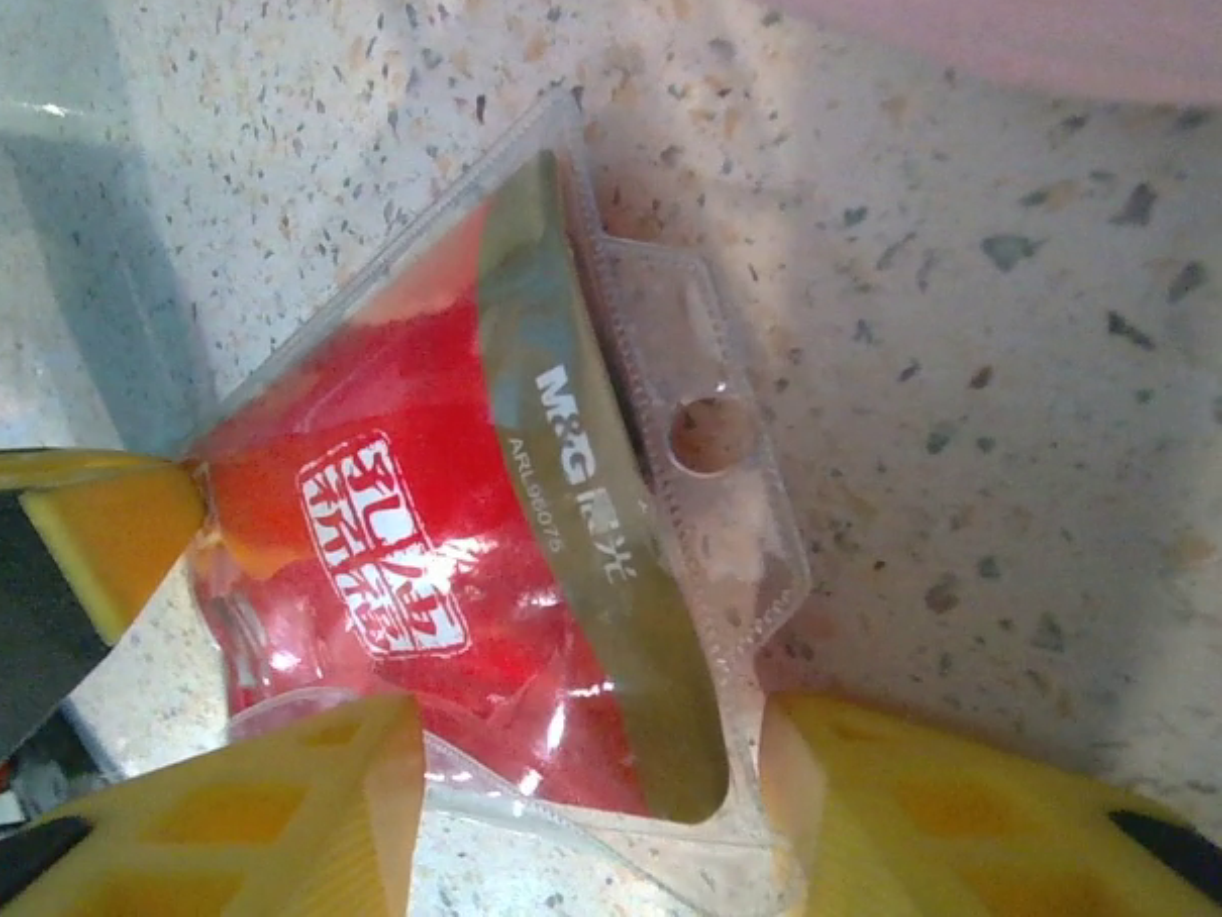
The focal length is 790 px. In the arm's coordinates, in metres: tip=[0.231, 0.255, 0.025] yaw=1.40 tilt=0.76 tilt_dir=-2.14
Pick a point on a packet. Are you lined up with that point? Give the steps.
Packet: pixel (394, 493)
Going straight down, the gripper lands at: (599, 728)
Gap right in the image ≈ -0.040 m
Gap up in the image ≈ 0.022 m
Image right, in the arm's axes = (cos(yaw), sin(yaw)) = (cos(1.40), sin(1.40)) = (0.170, 0.985)
Image up, in the arm's axes = (-sin(yaw), cos(yaw)) = (-0.985, 0.170)
Move = gap right × image right + gap up × image up = -0.040 × (0.170, 0.985) + 0.022 × (-0.985, 0.170) = (-0.028, -0.036) m
Target = tip + move = (0.231, 0.255) + (-0.028, -0.036) = (0.203, 0.219) m
Length of the move = √((-0.028)² + (-0.036)²) = 0.046 m
Lined up (within 0.02 m)? 0.046 ≥ 0.02, so no
